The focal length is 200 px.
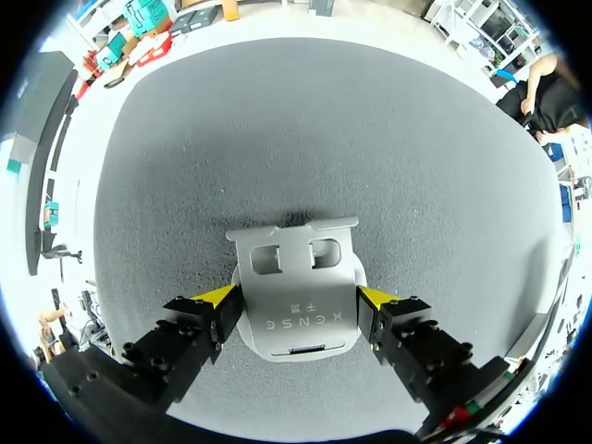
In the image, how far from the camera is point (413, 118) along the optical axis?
0.12 m

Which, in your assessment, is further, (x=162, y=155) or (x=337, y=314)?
(x=162, y=155)

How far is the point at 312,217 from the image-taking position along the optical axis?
0.11 meters

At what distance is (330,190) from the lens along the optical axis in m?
0.11

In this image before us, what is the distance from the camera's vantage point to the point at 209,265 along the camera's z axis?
0.11 meters

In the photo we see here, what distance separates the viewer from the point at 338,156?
0.381 ft

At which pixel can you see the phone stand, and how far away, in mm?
(296,268), 92 mm

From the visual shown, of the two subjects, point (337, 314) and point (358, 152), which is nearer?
point (337, 314)

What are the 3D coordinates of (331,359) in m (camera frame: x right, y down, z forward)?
(0.023, 0.096, 0.105)

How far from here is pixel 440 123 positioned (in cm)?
12.4

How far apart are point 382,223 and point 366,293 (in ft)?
0.16

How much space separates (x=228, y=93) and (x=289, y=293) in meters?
0.14

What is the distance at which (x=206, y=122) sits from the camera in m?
0.12

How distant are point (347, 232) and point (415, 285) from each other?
0.234ft

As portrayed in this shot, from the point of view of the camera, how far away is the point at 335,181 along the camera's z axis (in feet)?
0.38

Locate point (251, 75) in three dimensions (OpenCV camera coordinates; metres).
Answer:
(-0.036, -0.110, 0.119)

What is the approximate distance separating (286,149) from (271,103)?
39 millimetres
